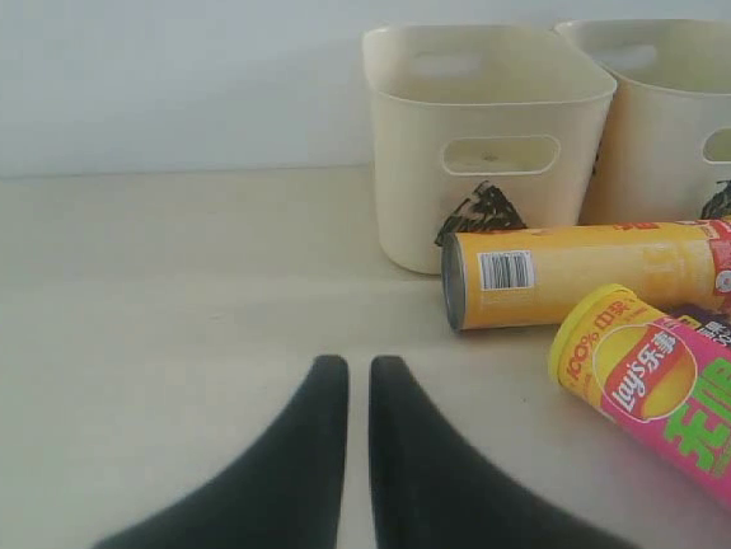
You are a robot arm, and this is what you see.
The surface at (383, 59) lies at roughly 602 mm from the camera.
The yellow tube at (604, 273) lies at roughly 410 mm from the camera.
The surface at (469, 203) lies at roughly 458 mm from the camera.
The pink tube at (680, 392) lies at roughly 312 mm from the camera.
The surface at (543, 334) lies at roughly 442 mm from the camera.
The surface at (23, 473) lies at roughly 348 mm from the camera.
